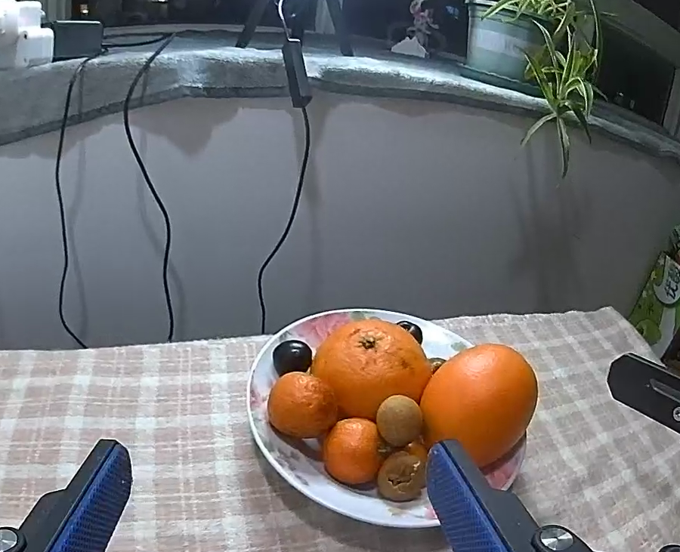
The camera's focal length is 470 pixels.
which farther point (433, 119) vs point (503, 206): Point (503, 206)
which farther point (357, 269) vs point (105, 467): Point (357, 269)
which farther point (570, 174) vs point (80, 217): Point (570, 174)
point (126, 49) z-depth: 411 millimetres
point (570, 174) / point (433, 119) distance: 244 millimetres
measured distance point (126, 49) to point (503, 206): 492 millimetres
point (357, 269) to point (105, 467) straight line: 494 millimetres
